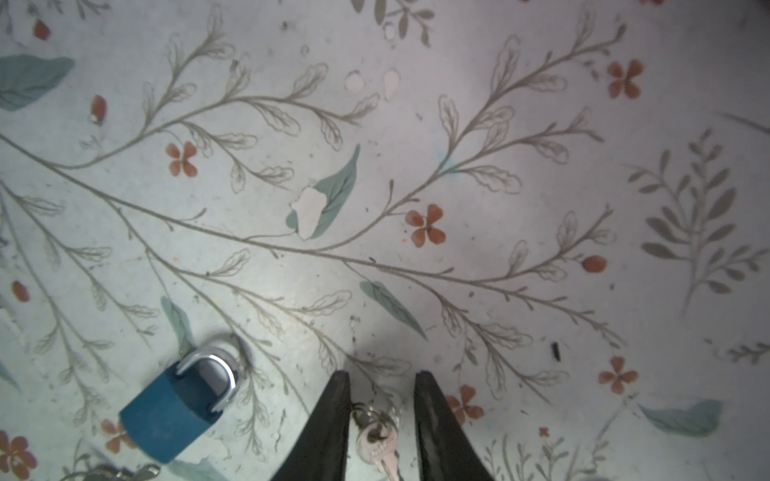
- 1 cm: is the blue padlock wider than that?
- Yep
